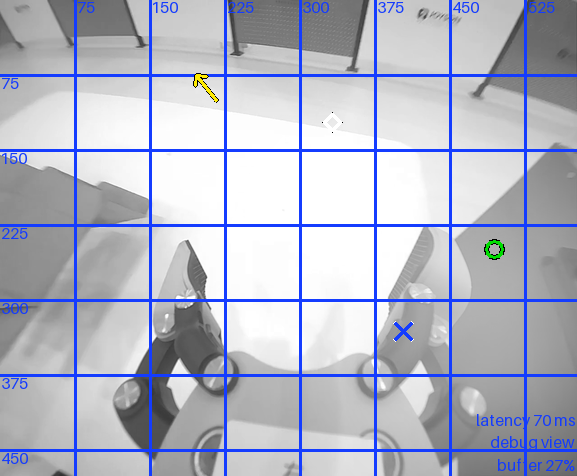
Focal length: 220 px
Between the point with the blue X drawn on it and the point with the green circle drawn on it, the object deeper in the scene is the point with the green circle drawn on it.
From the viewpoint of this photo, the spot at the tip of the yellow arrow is 2.42 meters away.
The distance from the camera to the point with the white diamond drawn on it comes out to 1.93 meters.
